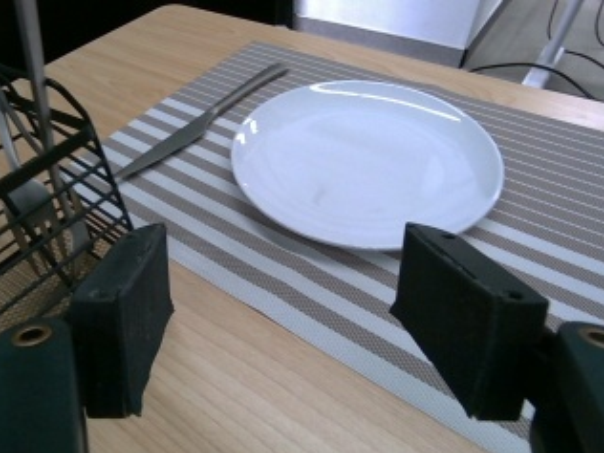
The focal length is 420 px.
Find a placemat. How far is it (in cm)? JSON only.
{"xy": [570, 237], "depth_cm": 27.1}
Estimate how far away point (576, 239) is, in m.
0.270
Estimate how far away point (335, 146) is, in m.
0.344
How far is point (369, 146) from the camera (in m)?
0.341
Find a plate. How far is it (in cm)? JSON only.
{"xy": [367, 157], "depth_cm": 33.2}
